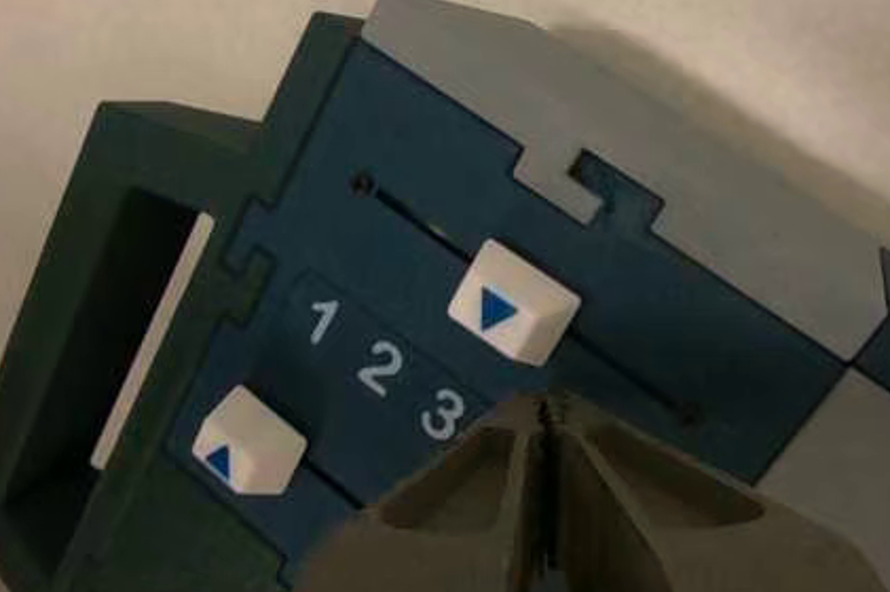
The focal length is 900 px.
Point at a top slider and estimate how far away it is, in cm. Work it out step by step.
Pixel: (514, 301)
Edge pixels: (465, 275), (560, 337)
Apparent size = √((560 - 465)² + (337 - 275)²) = 113 px
True size ≈ 1.9 cm
Depth = focal length · true size / apparent size = 900 · 1.9 / 113 = 15.1 cm
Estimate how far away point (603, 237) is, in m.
0.148
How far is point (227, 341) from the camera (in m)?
0.182
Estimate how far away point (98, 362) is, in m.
0.217
